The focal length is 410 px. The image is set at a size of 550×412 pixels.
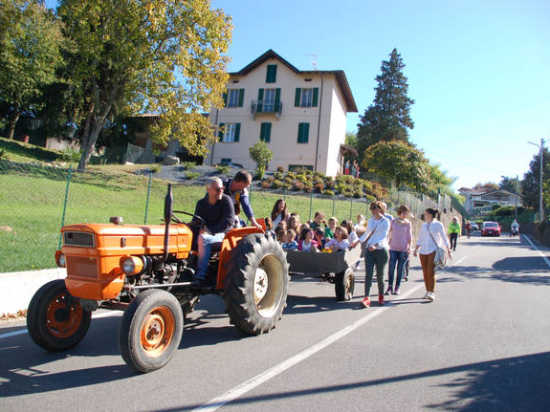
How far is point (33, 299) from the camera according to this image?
4467mm

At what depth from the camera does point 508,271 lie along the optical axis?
14.1m

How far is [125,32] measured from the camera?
75.5ft

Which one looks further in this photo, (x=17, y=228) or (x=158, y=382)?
(x=17, y=228)

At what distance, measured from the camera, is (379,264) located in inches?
301

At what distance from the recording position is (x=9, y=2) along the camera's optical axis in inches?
616

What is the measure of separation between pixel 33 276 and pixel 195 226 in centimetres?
297

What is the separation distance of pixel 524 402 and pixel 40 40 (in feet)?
131

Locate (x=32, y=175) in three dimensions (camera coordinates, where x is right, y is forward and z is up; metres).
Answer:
(-9.98, 17.16, 1.26)

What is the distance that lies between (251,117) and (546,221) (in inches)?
1084

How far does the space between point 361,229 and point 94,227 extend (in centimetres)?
1062

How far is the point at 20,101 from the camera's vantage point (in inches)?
1370

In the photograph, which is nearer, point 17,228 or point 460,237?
point 17,228

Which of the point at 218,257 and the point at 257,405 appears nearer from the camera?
the point at 257,405

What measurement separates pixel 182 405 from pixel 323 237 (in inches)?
292

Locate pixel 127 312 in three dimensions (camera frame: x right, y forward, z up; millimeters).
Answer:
(-1365, 3862, -984)

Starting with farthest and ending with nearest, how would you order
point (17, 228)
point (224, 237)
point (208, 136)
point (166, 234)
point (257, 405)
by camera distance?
point (208, 136) > point (17, 228) > point (224, 237) > point (166, 234) > point (257, 405)

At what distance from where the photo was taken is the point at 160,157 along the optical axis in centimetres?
4181

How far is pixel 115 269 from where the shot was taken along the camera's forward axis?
4130 millimetres

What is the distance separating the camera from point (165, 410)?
10.8ft

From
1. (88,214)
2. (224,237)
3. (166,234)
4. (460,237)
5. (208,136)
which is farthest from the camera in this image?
(460,237)

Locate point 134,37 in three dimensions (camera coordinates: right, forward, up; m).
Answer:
(-7.57, 22.43, 9.07)

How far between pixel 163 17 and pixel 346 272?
1930 centimetres
